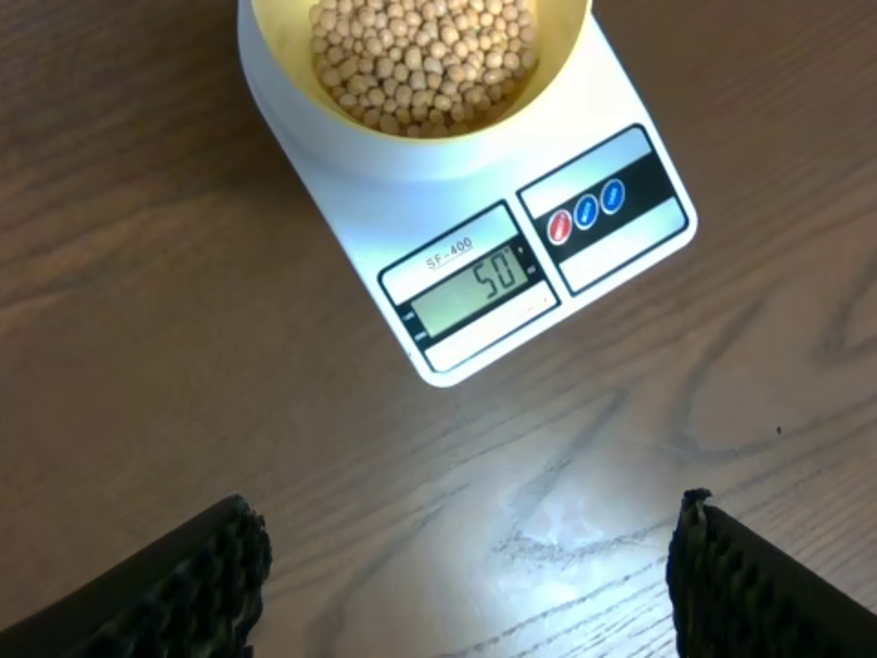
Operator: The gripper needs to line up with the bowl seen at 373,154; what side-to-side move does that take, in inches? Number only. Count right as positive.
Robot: -1.4
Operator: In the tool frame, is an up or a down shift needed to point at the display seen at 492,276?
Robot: down
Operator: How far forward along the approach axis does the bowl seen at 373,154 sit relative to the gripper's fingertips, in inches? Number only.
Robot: 6.0
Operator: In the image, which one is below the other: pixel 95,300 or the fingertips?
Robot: the fingertips
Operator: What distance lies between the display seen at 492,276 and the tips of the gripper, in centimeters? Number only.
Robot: 18.5
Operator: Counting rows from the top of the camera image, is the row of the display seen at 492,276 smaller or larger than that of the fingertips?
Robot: smaller
